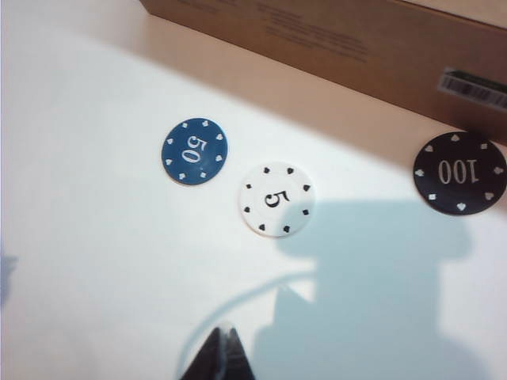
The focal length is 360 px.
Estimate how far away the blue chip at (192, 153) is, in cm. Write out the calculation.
Actual span: about 3.8 cm
Endpoints: (170, 175), (219, 127)
Span in pixels = sqrt((219 - 170)^2 + (175 - 127)^2) = 69 px
Depth = focal length * actual span / span in pixels = 360 * 3.8 / 69 = 19.8 cm
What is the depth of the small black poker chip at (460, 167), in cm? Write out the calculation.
Actual span: about 3.8 cm
Endpoints: (460, 131), (460, 214)
Span in pixels = 214 - 131 = 83 px
Depth = focal length * actual span / span in pixels = 360 * 3.8 / 83 = 16.5 cm
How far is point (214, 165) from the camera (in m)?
0.193
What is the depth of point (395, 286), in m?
0.160
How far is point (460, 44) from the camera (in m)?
0.122
